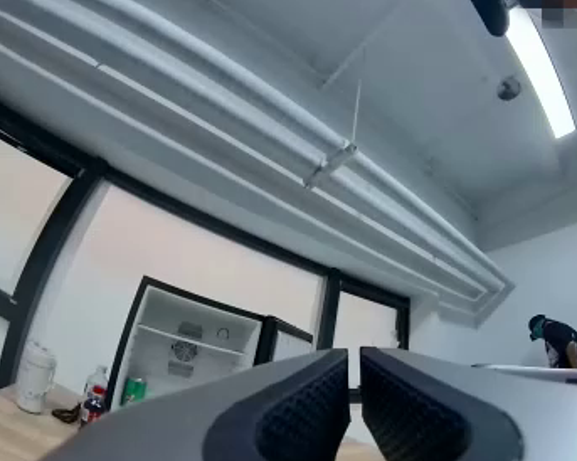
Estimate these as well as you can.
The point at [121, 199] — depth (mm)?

The point at [121, 199] sits about 1437 mm away.

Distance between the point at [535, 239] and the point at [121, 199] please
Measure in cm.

378.2 cm or so.

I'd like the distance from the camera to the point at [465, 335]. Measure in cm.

About 223.9 cm.

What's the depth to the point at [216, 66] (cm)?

Depth: 94.7 cm.

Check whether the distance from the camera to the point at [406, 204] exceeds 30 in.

Yep

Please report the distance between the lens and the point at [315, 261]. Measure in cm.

The depth is 191.3 cm.

